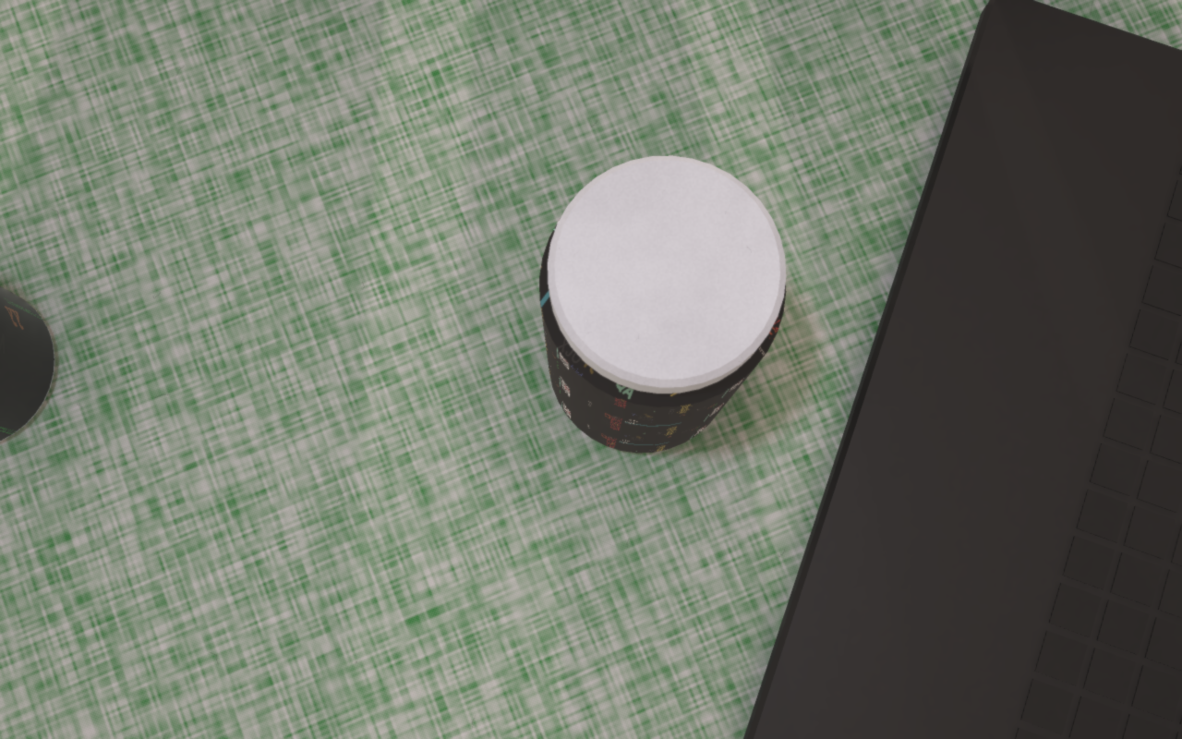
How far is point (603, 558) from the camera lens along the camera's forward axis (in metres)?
0.489

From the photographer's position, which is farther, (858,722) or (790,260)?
(790,260)

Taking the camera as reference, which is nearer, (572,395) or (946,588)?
(572,395)

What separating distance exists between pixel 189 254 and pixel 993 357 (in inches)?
12.82

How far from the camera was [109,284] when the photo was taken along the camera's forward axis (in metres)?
0.505

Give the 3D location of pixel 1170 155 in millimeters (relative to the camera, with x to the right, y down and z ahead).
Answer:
(236, -87, 507)

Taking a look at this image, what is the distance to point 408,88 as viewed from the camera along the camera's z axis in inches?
20.53

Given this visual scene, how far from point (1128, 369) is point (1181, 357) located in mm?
22

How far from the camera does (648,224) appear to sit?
354 millimetres

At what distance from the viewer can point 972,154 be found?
50.6 cm

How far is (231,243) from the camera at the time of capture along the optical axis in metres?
0.509

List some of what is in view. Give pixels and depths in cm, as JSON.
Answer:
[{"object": "jar", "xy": [658, 300], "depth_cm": 35.0}]

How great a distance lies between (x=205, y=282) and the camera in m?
0.506

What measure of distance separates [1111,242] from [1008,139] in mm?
58

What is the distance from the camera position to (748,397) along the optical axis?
1.642ft

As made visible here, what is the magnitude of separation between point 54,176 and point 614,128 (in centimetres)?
23.2

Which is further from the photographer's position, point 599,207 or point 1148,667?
point 1148,667

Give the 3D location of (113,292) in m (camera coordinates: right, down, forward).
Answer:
(-0.194, -0.031, 0.505)
